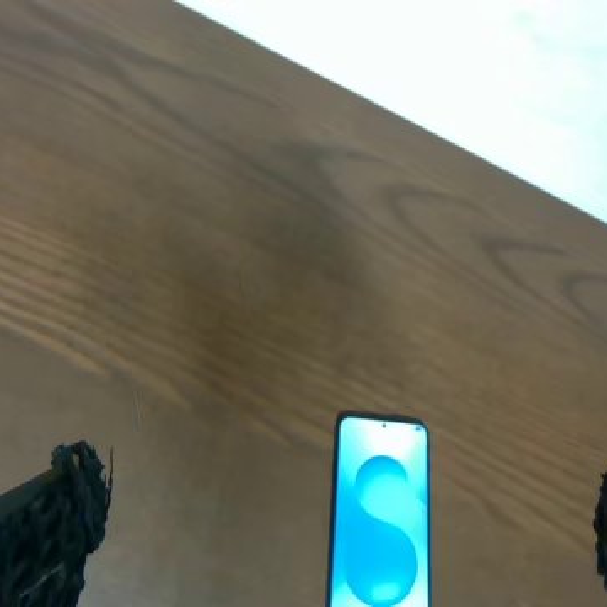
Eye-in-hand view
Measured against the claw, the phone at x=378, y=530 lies right.
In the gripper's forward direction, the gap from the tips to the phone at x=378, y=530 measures 21.1 centimetres.
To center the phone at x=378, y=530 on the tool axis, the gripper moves 2.0 centimetres right and 24.7 centimetres down.
